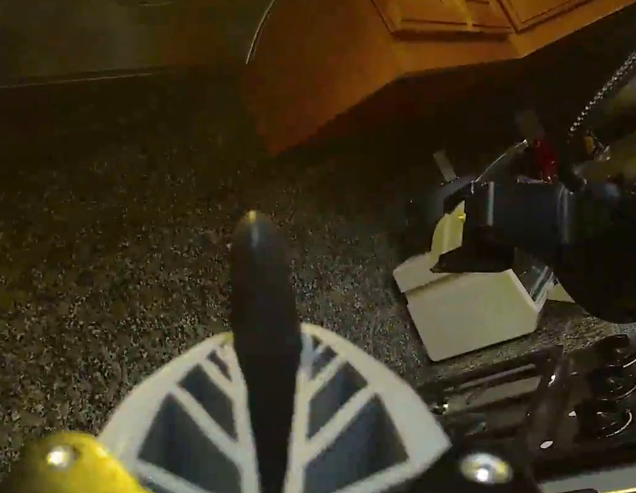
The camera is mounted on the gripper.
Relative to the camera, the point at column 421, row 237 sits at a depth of 44 in.
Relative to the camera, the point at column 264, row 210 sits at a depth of 37 in.
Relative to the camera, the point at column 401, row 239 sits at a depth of 48 in.
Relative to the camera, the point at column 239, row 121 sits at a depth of 38 in.
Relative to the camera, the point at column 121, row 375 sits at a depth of 26 in.
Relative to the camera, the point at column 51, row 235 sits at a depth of 25 in.
